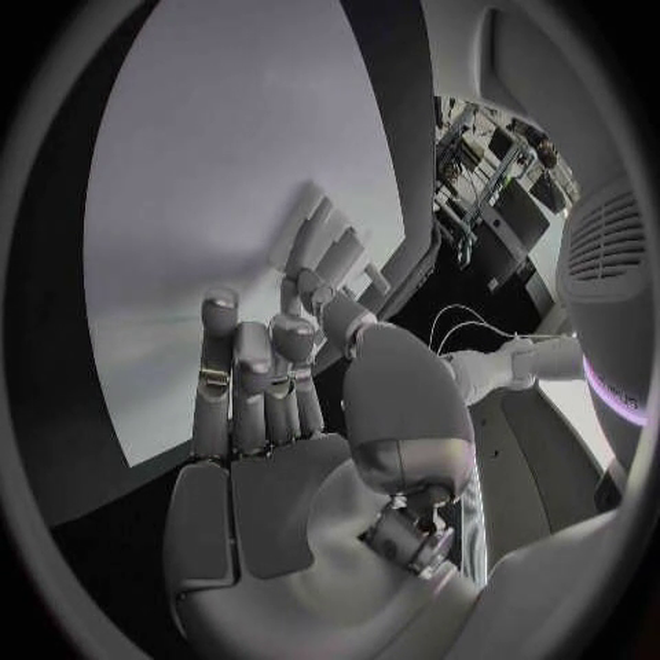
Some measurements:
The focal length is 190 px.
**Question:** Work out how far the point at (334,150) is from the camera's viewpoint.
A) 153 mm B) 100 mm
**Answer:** B

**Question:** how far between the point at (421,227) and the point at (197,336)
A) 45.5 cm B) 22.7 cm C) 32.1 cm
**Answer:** A

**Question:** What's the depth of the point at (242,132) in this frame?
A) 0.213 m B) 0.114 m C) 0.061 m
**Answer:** C

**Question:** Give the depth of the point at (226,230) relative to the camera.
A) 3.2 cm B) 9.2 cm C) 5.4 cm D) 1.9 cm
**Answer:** B

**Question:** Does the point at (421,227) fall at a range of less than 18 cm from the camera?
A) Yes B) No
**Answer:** B

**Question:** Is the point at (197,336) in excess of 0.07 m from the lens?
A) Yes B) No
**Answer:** A

